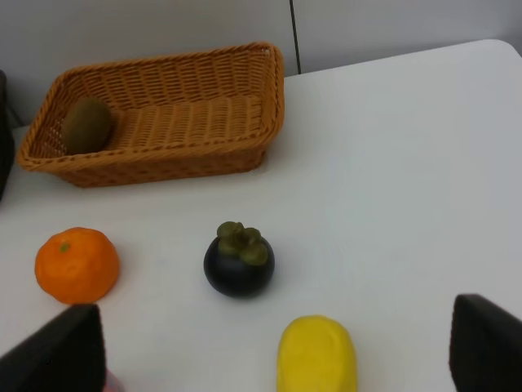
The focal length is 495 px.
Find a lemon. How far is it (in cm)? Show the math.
Location: (317, 355)
Opposite edges: (278, 353), (355, 353)
Apparent size = 355 - 278 = 77 px
Physical size ≈ 5.3 cm
Distance from the camera = focal length · physical size / apparent size = 495 · 5.3 / 77 = 34.1 cm
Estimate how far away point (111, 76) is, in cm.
65.7
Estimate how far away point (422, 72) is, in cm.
65.1
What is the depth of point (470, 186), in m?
0.502
